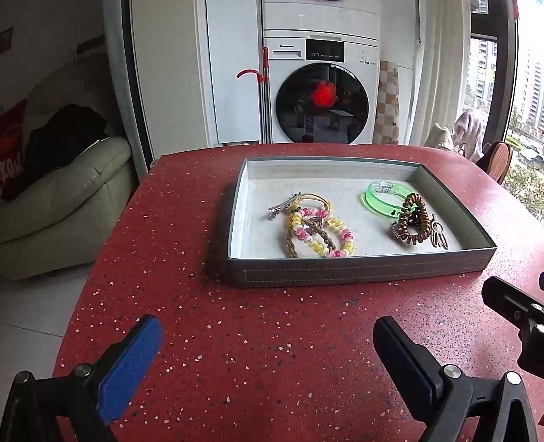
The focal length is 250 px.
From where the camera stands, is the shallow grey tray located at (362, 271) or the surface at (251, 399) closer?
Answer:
surface at (251, 399)
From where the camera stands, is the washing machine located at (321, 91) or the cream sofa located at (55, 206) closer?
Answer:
cream sofa
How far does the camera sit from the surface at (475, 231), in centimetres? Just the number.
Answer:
23.8
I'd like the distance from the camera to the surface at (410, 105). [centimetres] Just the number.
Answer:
132.6
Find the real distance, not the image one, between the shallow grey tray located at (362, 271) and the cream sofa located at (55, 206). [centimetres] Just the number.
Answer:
97.5
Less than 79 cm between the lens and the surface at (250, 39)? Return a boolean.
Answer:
False
